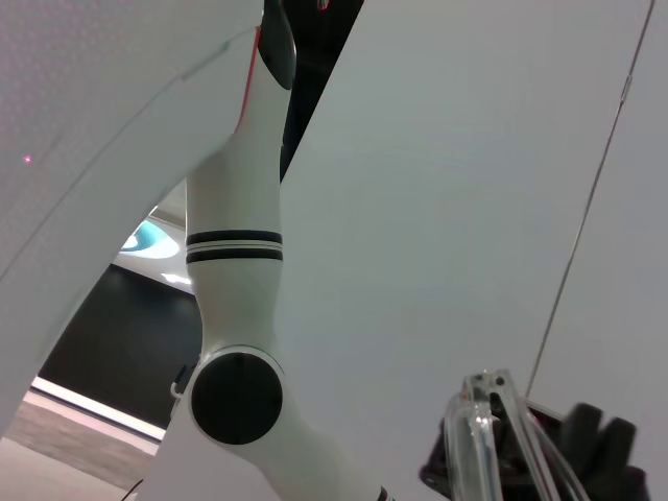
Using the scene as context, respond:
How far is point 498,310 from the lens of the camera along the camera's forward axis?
703 millimetres

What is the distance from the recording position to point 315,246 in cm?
70.9

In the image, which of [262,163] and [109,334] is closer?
[262,163]

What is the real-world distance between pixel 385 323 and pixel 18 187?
52.6 cm

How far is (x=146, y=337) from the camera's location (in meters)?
3.052

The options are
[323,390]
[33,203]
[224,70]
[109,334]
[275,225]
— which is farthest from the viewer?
[109,334]

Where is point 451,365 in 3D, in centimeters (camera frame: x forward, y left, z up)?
(68.7, -12.0, -12.3)

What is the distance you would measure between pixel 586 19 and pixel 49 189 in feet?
2.466

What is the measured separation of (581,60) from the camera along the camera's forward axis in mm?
777

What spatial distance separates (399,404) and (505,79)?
406mm

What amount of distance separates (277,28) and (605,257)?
0.492 m

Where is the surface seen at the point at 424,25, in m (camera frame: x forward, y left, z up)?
(0.783, -0.102, 0.279)

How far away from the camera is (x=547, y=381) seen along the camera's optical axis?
688mm

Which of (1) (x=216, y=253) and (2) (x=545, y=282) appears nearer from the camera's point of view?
(1) (x=216, y=253)

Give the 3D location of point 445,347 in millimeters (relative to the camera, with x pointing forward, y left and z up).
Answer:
(691, -114, -104)

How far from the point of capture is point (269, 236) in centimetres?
39.0

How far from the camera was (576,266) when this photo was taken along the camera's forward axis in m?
0.717

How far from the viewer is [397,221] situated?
0.721 metres

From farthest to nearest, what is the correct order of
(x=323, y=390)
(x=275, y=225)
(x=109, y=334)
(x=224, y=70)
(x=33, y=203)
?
(x=109, y=334) → (x=323, y=390) → (x=275, y=225) → (x=224, y=70) → (x=33, y=203)

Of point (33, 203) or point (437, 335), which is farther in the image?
point (437, 335)

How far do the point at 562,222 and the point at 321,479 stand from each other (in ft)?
1.502

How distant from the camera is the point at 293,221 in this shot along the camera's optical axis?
2.346ft

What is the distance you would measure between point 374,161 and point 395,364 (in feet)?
0.771
